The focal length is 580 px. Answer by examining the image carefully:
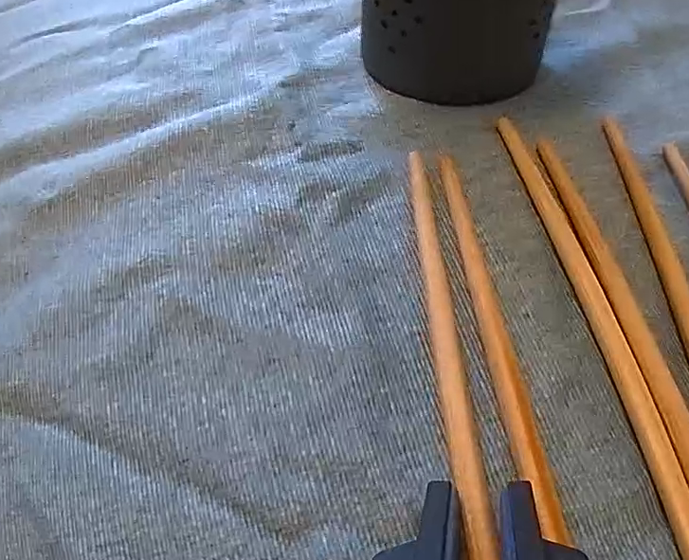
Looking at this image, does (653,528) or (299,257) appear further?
(299,257)

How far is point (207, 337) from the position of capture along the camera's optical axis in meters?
0.16

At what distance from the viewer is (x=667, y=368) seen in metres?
0.14

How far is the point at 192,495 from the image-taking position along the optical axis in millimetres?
130

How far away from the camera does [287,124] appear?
208mm

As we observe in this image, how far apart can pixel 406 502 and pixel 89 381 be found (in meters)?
0.09

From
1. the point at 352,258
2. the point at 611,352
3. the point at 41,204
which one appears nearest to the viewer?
the point at 611,352

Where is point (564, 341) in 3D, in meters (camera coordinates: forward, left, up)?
(0.146, -0.058, -0.016)

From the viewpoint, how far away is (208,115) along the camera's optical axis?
0.22 meters

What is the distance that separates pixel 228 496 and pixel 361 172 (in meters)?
0.11

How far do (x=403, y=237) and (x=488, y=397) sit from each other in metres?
0.06

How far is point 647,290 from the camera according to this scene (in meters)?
0.15

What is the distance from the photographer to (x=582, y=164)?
188 mm

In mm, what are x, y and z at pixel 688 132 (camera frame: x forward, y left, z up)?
(198, -133, 64)

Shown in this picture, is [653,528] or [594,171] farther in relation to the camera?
[594,171]

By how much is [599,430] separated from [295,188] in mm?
118

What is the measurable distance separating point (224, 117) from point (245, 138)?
0.02m

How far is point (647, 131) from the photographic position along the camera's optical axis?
0.20m

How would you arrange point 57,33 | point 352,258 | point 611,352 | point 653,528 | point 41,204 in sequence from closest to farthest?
point 653,528
point 611,352
point 352,258
point 41,204
point 57,33

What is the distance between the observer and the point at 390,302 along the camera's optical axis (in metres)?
0.16

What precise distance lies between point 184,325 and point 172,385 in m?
0.02

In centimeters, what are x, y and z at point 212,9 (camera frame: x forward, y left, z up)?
(27.9, 7.5, 14.1)

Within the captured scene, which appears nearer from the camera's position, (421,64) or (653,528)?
(653,528)
